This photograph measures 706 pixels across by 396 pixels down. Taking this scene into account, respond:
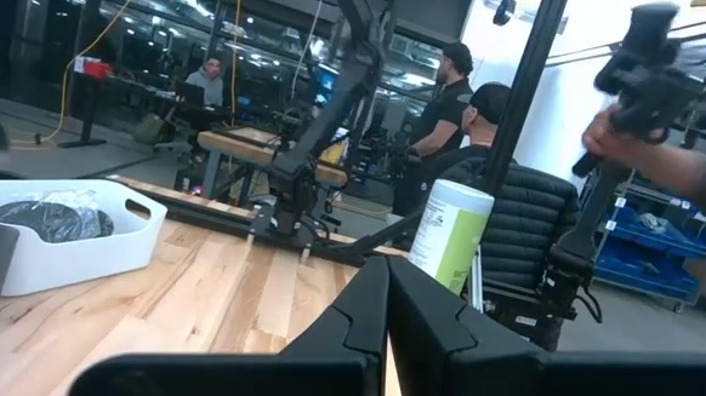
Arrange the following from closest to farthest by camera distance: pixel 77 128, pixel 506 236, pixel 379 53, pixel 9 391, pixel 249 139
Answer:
pixel 9 391, pixel 379 53, pixel 506 236, pixel 249 139, pixel 77 128

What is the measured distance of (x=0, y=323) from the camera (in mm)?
364

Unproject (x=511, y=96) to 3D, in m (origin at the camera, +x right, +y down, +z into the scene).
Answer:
(0.295, -0.190, 0.729)

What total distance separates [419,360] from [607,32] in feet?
13.236

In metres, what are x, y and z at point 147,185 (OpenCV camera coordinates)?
(-0.463, -0.027, 0.880)

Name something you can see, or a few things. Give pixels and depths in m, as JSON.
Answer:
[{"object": "big pale green-and-white cylinder", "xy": [451, 233], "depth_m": 0.644}]

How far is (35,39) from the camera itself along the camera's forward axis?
3.757m

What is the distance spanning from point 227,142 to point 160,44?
2.688 metres

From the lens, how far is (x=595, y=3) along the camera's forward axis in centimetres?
329.4

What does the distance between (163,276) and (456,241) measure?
0.445m

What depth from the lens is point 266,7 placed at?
4042 mm

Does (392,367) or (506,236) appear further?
(506,236)

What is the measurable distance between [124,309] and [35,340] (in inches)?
3.52

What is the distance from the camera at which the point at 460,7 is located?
12.722 ft

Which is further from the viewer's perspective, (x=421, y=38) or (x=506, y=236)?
(x=421, y=38)

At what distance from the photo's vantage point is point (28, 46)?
3754 millimetres

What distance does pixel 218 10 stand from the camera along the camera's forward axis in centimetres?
397.6

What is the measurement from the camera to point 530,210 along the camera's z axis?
1.122 metres
